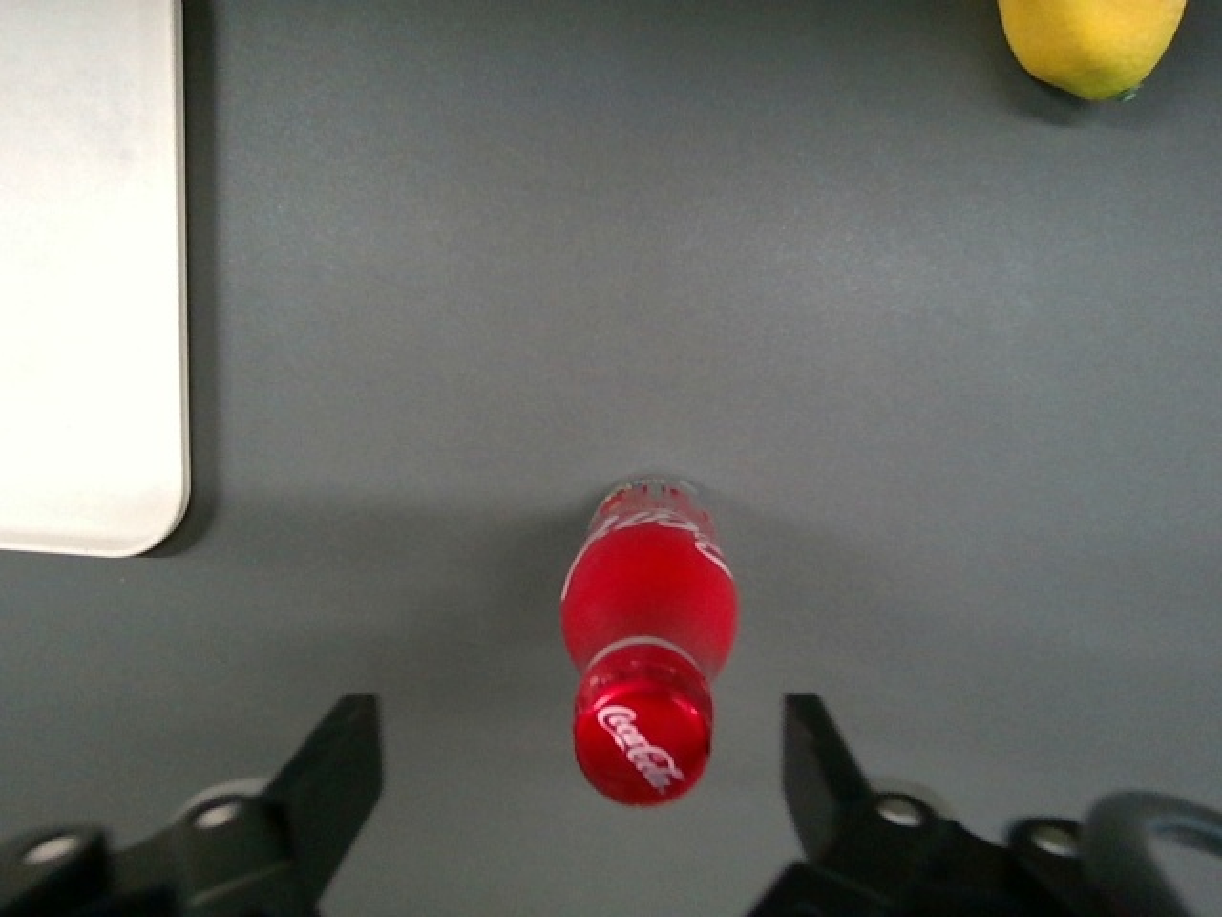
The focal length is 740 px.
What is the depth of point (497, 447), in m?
0.320
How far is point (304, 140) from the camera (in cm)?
30.6
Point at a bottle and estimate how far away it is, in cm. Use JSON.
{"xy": [646, 600], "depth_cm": 18.3}
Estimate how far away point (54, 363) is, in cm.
32.1
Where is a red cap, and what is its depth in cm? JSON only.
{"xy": [642, 726], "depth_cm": 14.5}
